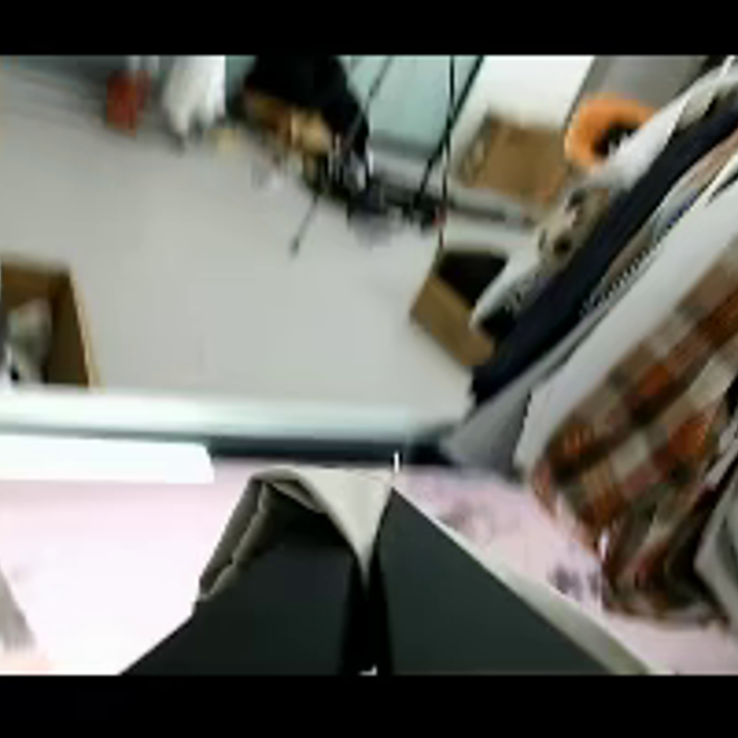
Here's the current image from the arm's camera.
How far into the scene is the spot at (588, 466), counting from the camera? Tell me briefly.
The depth of the spot at (588, 466) is 1221 mm.
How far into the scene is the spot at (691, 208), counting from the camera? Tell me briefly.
The depth of the spot at (691, 208) is 1123 mm.
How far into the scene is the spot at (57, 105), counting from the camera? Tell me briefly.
The depth of the spot at (57, 105) is 4600 mm.
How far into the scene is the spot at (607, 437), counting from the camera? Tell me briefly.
The depth of the spot at (607, 437) is 1192 mm.
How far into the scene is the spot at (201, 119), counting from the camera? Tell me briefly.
The depth of the spot at (201, 119) is 4632 mm.
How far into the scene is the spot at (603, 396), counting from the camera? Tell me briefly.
The depth of the spot at (603, 396) is 1191 mm.
